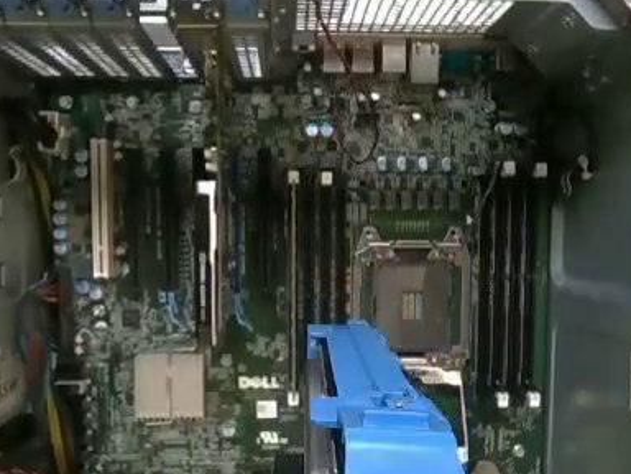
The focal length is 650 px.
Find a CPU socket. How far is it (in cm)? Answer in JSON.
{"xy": [411, 280], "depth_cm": 41.7}
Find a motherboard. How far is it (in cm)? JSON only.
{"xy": [340, 165], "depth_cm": 40.8}
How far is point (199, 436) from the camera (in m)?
0.423
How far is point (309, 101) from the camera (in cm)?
40.7
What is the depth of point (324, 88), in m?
0.405
